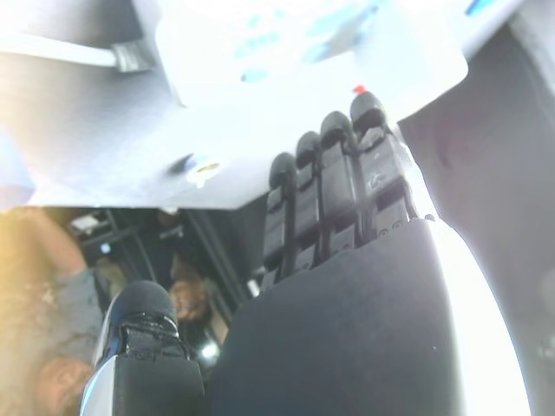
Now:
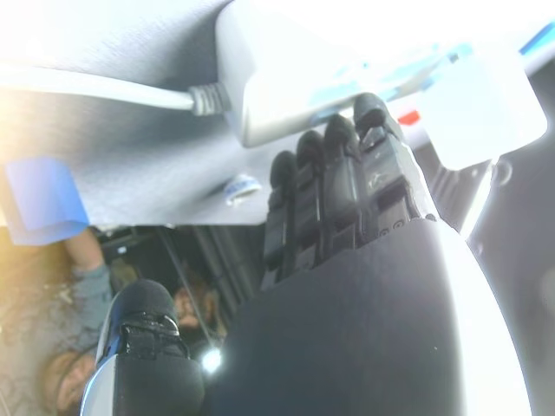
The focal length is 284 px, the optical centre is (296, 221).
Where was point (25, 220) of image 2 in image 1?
out of view
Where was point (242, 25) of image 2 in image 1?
out of view
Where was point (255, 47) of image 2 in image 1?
out of view
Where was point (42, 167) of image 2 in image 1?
out of view
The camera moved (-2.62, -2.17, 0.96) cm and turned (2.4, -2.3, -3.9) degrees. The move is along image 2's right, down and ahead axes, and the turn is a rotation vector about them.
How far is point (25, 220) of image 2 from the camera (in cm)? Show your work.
Match in image 1: out of view, so can't triangulate
Depth by eye ≈ 12.8 cm
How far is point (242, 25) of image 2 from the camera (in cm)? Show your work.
Match in image 1: out of view, so can't triangulate
Depth by eye ≈ 10.0 cm
